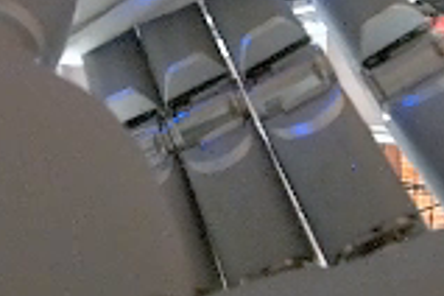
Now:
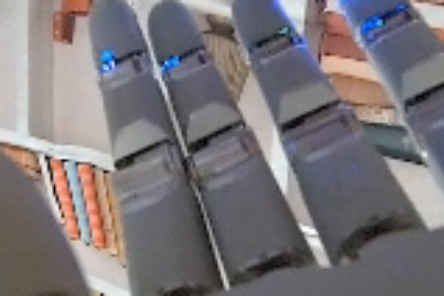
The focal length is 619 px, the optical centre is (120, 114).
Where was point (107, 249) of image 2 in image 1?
hidden
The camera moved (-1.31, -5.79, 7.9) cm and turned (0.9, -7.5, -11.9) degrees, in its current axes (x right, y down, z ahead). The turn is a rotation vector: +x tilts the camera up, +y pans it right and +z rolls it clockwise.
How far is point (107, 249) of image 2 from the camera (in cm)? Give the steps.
In image 1: hidden, so can't triangulate
Depth ≈ 77.3 cm
